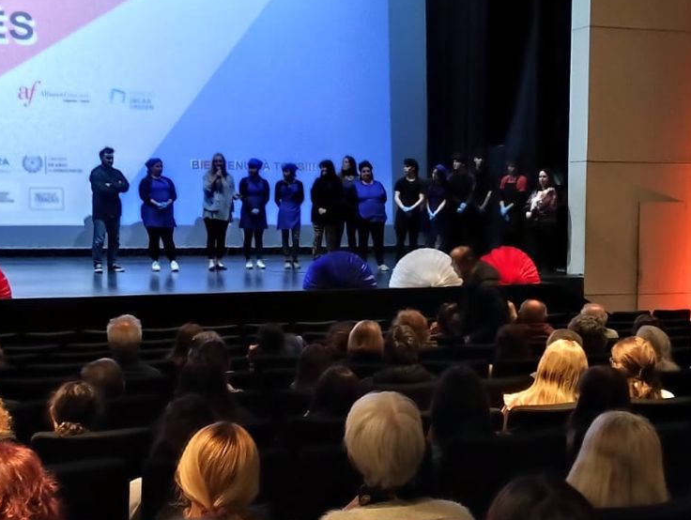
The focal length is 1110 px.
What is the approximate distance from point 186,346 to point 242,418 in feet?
5.10

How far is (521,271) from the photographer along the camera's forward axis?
10.6 meters

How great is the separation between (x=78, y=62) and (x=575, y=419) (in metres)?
9.67

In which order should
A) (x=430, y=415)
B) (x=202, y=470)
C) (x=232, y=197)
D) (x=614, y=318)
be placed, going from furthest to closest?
(x=232, y=197) > (x=614, y=318) > (x=430, y=415) > (x=202, y=470)

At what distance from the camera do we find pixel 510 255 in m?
10.7

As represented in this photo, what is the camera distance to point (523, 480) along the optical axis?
5.10 ft

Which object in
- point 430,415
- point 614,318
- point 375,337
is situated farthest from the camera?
point 614,318

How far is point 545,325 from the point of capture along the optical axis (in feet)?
21.1

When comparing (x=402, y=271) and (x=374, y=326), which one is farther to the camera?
(x=402, y=271)

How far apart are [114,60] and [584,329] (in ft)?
26.7

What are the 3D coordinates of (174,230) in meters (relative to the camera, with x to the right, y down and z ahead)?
(-1.95, -0.33, 12.59)

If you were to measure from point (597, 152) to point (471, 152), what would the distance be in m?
2.38

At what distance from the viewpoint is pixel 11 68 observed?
11744 millimetres

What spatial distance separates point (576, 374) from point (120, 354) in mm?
2202

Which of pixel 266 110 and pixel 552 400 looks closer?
pixel 552 400

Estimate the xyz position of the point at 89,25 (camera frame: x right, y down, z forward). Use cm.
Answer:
(-277, -253, 1202)

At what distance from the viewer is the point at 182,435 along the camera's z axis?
301 centimetres

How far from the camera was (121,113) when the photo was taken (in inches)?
477

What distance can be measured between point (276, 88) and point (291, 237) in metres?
1.94

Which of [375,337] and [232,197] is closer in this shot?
[375,337]

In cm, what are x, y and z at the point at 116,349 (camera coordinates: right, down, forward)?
(-108, 42, 519)

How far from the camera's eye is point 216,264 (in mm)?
11073

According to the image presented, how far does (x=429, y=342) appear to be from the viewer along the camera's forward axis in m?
6.16
